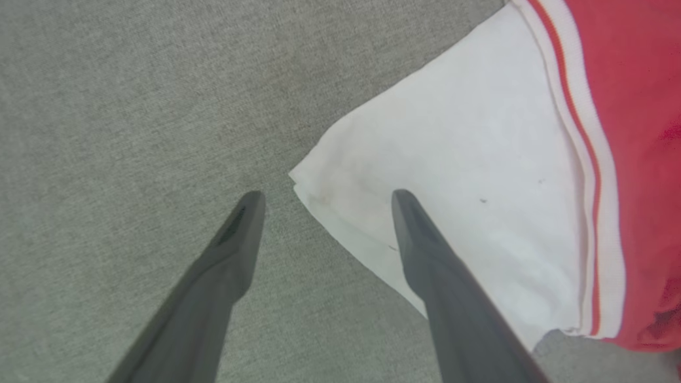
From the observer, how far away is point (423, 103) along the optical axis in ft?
0.46

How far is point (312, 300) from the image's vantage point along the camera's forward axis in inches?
5.83

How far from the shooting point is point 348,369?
0.501ft

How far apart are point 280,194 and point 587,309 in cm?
15.2

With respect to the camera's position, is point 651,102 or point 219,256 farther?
point 651,102

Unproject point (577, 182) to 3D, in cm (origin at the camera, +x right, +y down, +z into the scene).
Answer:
(11.0, -0.4, 14.7)

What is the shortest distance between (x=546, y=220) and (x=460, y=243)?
42 mm

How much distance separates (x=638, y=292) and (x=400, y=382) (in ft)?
0.38

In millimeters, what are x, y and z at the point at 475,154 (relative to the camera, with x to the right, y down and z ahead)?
(60, -16, 143)

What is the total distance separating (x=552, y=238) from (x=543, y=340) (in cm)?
5.2

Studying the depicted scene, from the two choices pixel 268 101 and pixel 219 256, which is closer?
pixel 219 256

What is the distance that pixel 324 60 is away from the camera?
14.0 cm

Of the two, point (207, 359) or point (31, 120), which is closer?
point (207, 359)

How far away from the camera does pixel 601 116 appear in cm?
14.0

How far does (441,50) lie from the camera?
5.54 inches

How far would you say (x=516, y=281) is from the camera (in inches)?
5.92

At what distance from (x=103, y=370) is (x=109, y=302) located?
1.34 inches

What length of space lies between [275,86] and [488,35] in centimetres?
9.7

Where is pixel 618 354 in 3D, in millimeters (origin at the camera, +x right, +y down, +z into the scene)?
(144, 85, 162)

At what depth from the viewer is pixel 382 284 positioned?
14.9 cm

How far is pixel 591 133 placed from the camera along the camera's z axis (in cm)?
14.2
